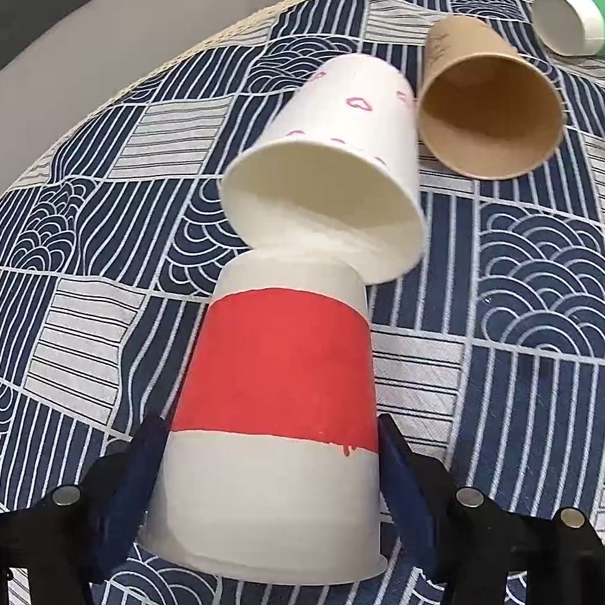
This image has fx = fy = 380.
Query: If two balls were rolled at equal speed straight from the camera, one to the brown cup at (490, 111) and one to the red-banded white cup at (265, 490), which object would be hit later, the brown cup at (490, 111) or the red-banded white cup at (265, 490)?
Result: the brown cup
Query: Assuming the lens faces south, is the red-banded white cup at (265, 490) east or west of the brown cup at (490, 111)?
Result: east
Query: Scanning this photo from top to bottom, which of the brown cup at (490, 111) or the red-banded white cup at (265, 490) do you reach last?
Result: the red-banded white cup
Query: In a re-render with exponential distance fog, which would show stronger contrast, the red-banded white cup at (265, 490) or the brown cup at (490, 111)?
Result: the red-banded white cup
